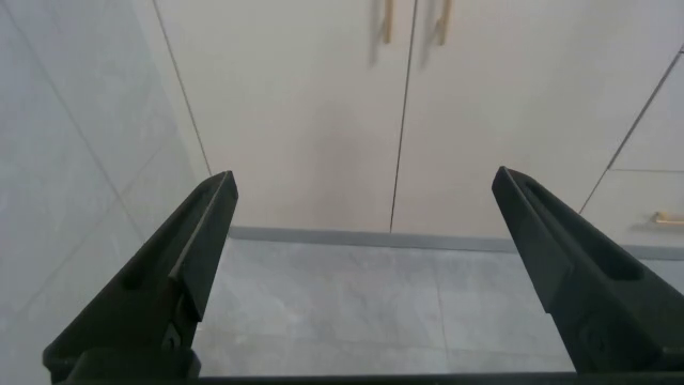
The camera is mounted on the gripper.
Query: Need depth of the double cabinet doors at pixel column 406, row 118 from the camera. Measure in inches.
Result: About 22.9 inches.
Query: ok so the point at column 429, row 316 and the point at column 522, row 20, which one is further away from the camera in this shot
Result: The point at column 429, row 316 is further away.
Query: Is the point at column 624, row 193 located more distant from the camera compared to the point at column 74, row 102? True or false?
Result: true
Query: Which is further into the scene, the point at column 572, row 78 or the point at column 325, row 260?
Result: My answer is the point at column 325, row 260.
Query: The point at column 499, row 17 is how far from the camera? Measure in inches.
Result: 18.5 inches, roughly.
Query: Now find how far the double cabinet doors at pixel column 406, row 118 is from the point at column 429, row 316. Measure in inches.
Result: It's about 16.9 inches.
